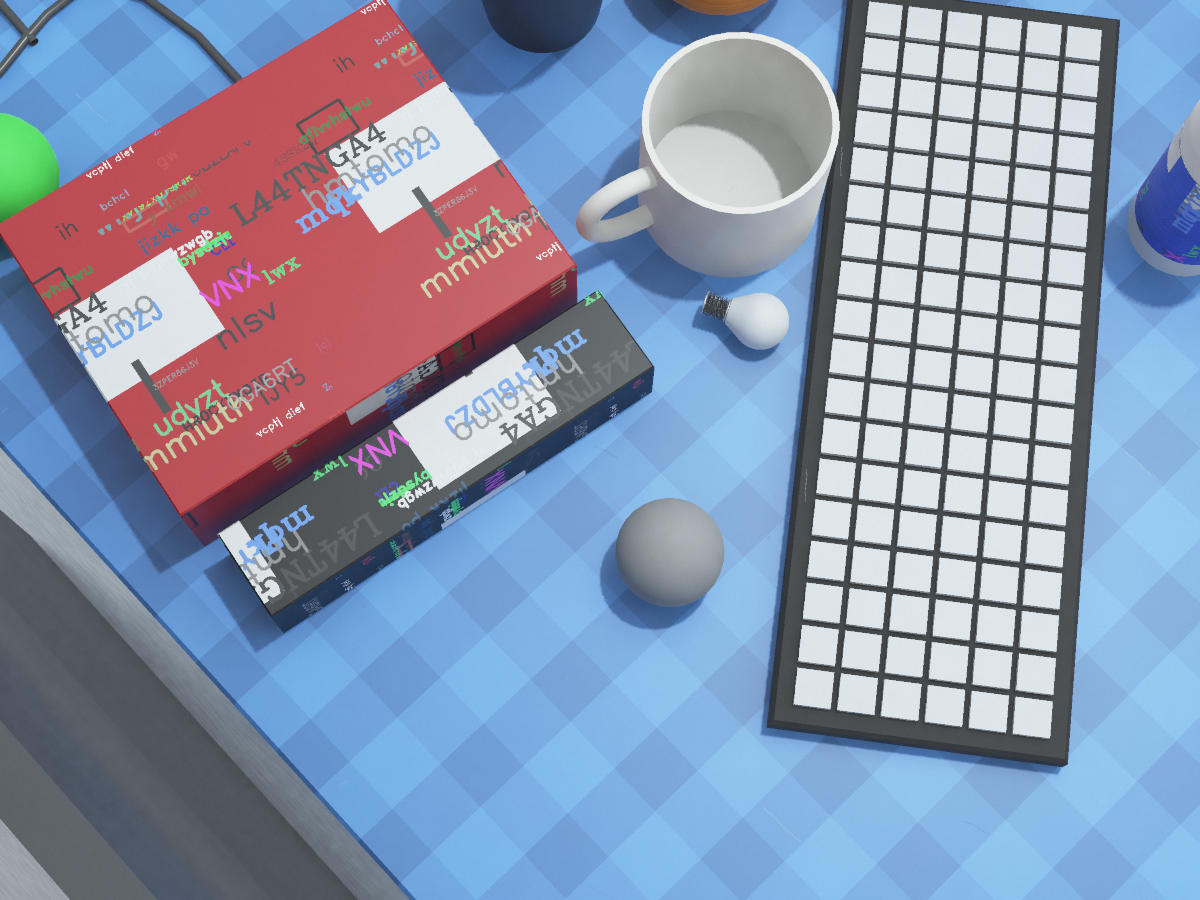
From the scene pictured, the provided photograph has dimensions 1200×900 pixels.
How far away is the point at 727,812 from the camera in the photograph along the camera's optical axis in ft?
2.878

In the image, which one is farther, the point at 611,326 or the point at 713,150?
the point at 713,150

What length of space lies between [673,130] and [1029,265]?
178 millimetres

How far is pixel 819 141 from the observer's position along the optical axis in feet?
3.021

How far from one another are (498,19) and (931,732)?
0.384m

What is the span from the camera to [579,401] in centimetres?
88.6

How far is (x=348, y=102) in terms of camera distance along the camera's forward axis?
902mm

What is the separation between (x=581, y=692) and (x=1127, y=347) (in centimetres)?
29.9

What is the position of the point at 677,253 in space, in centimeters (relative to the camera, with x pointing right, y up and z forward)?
(3.6, 9.1, 93.6)

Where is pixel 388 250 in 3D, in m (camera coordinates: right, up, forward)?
(-0.092, 0.087, 0.883)

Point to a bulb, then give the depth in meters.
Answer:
[751,318], 0.912 meters

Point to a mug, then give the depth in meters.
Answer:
(727,152), 0.956 meters

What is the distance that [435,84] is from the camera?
2.969 feet

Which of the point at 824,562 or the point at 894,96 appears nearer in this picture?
the point at 824,562

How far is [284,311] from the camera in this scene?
2.872 feet

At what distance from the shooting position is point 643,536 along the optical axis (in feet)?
2.835

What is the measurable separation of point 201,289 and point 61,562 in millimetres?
961

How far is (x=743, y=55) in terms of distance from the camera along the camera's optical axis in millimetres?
906

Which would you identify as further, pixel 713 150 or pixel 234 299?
pixel 713 150
